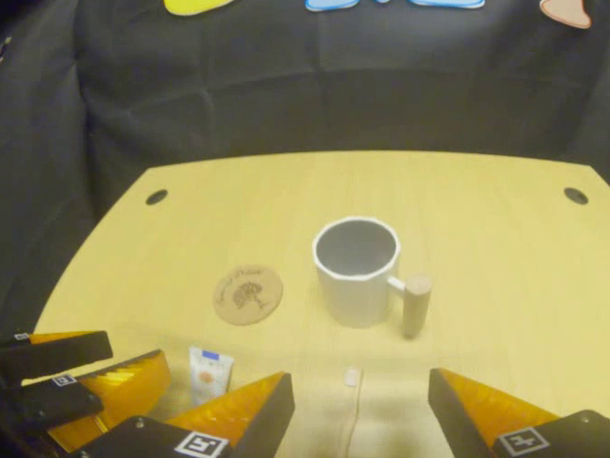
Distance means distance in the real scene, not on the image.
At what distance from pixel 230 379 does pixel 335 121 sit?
0.597m

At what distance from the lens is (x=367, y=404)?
22.4cm

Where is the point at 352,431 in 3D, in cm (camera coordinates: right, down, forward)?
(3.4, 20.1, 20.5)

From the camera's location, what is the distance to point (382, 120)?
23.74 inches

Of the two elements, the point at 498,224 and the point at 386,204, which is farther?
the point at 386,204

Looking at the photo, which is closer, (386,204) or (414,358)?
(414,358)

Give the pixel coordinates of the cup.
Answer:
(356, 272)

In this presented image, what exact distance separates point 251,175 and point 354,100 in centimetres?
28.1

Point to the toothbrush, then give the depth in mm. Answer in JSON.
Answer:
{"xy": [344, 441], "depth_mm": 198}

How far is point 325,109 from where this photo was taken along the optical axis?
0.626 m

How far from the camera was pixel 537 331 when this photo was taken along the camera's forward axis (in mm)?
236

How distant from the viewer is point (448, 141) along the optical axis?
0.589 metres

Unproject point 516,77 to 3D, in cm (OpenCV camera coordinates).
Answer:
(41.2, -38.5, 43.7)

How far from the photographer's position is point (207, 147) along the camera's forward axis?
794mm

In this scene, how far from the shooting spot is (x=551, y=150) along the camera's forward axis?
52.5 centimetres

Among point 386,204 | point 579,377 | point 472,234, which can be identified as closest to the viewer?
point 579,377

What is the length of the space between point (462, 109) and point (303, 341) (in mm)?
588

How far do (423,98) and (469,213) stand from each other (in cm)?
31.0

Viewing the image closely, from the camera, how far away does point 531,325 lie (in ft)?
0.803
